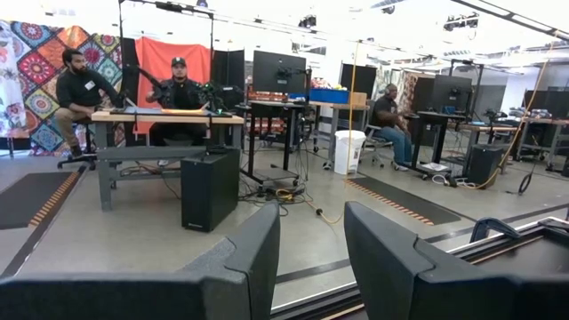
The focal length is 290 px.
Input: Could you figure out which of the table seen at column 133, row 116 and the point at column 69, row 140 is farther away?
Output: the point at column 69, row 140
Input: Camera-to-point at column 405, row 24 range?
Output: 4.64 metres
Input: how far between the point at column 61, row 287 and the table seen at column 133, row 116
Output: 2.16 metres
